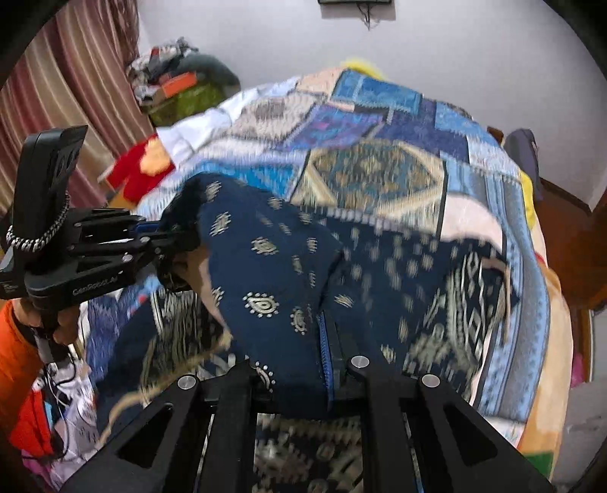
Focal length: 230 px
point (322, 392) depth estimate: 2.9 inches
far object point (416, 69) vs point (274, 128): Point (416, 69)
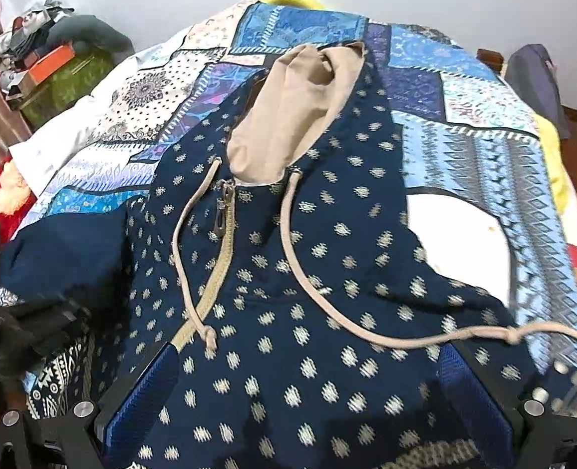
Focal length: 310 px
the navy hoodie near (329, 264) depth estimate: 8.9 inches
far object point (379, 435) vs the patchwork bedspread near (479, 155): The patchwork bedspread near (479, 155)
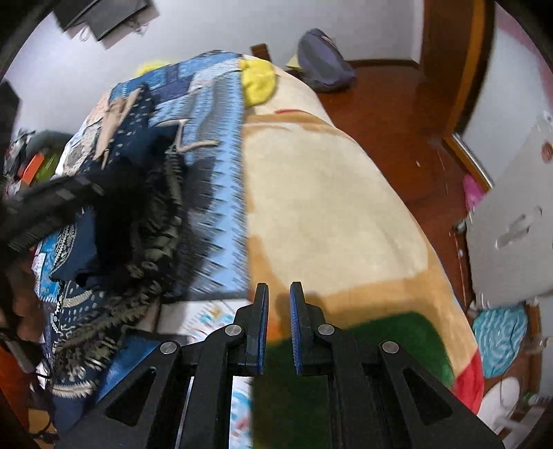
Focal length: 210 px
the wooden floor near (397, 114) depth estimate: 36.9 inches
far object point (255, 206) vs point (177, 101): Point (177, 101)
